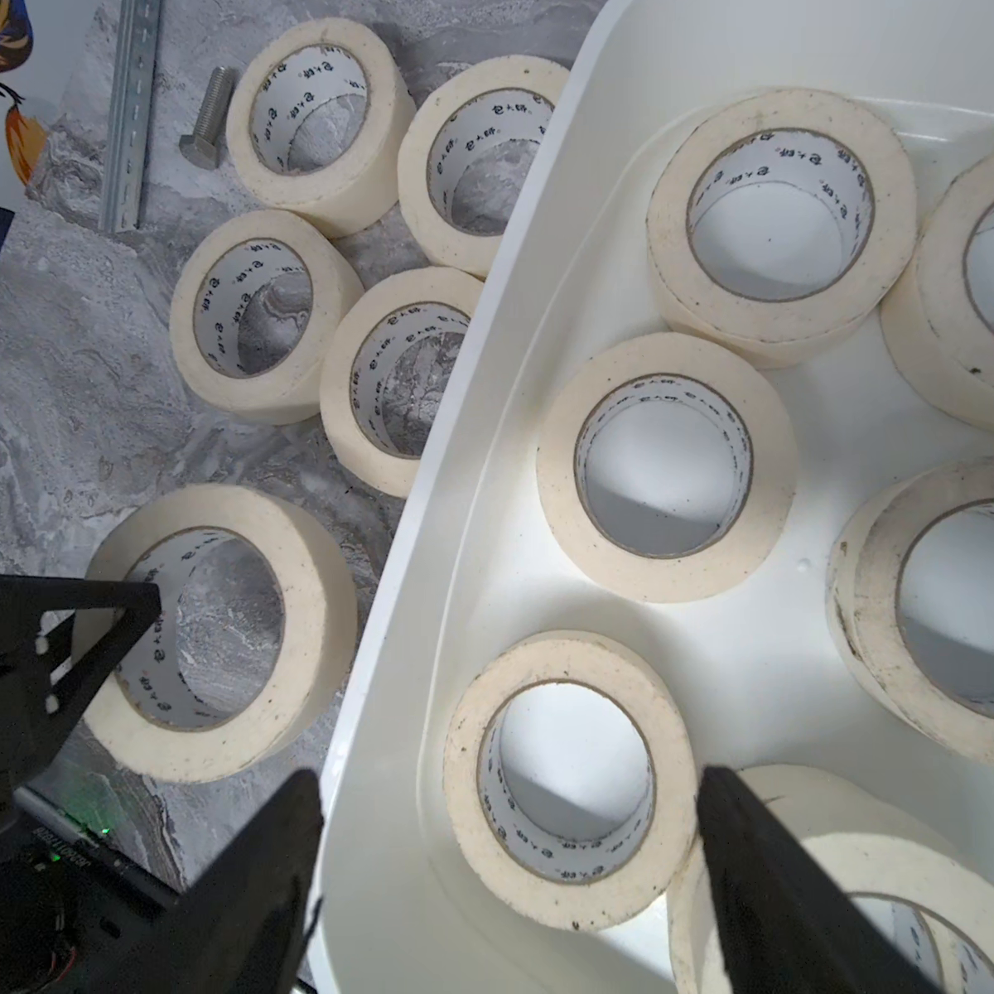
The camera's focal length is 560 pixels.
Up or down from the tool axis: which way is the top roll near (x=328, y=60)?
up

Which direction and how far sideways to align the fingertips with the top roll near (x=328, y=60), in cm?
left: 12.5

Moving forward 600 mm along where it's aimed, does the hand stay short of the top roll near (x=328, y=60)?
nope

